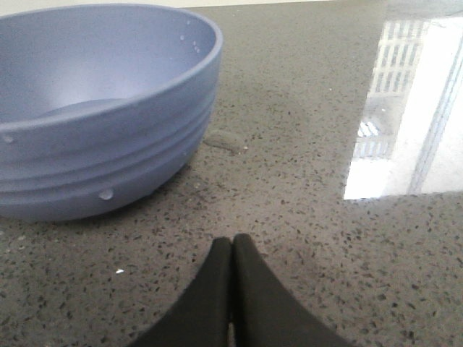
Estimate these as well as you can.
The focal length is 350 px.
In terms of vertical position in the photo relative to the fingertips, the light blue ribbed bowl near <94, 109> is further up.
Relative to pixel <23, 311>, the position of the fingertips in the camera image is higher.
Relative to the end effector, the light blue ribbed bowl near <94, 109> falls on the left.
